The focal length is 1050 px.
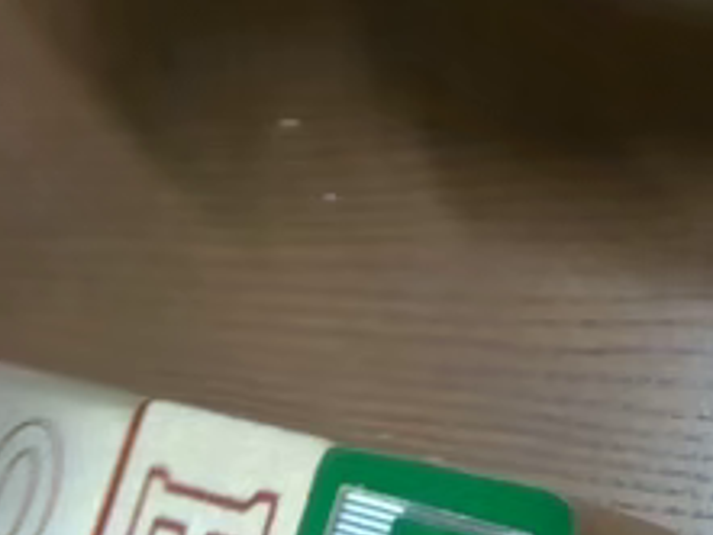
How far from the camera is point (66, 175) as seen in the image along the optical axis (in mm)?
286

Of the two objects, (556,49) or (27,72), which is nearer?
(556,49)

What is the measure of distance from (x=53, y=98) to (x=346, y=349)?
0.349ft

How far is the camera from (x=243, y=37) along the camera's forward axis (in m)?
0.235

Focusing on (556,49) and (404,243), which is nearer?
(556,49)

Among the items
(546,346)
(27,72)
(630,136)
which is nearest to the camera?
(630,136)

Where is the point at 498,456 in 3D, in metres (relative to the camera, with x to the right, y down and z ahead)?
(0.029, 0.038, 0.209)

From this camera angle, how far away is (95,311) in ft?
0.952

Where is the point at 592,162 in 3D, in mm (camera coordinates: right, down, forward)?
(42, -19, 182)

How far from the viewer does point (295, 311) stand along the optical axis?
0.240 metres

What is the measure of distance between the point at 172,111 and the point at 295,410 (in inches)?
2.90

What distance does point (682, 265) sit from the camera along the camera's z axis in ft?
0.569

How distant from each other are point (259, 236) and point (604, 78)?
0.310 ft

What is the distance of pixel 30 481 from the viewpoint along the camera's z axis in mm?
134

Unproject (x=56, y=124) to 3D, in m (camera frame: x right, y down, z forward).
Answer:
(-0.071, -0.036, 0.285)

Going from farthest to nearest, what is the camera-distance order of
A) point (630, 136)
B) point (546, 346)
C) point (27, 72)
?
point (27, 72) > point (546, 346) > point (630, 136)

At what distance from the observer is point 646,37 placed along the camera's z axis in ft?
0.560

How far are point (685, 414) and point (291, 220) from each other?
97mm

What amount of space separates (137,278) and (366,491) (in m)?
0.179

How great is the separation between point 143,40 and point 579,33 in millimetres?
116

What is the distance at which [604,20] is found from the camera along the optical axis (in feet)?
0.575

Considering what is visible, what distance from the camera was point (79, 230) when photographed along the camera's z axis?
0.287m
